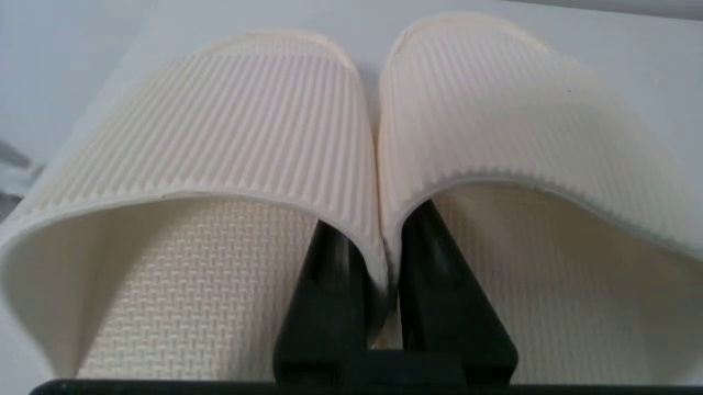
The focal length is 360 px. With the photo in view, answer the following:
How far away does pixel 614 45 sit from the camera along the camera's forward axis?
259 millimetres

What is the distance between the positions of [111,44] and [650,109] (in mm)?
506

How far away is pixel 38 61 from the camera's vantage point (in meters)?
0.46

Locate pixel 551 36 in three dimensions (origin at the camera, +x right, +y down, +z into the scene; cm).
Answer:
(15.1, -11.8, 26.4)

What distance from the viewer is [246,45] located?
17.1cm

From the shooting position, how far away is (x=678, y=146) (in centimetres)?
22.1

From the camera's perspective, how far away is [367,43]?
266 mm

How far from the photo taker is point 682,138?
0.733ft

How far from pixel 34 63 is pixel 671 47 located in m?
0.67

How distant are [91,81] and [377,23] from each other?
41.2cm

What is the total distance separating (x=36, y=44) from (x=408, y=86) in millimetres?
515

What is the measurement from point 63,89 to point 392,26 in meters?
0.49

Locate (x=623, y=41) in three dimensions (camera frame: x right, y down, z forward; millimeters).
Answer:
(202, -114, 261)

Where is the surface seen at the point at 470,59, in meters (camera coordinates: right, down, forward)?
(0.045, -0.050, 0.132)

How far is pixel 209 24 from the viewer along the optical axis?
28.4 cm

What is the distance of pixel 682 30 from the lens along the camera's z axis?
263 millimetres

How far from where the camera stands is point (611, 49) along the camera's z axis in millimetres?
258
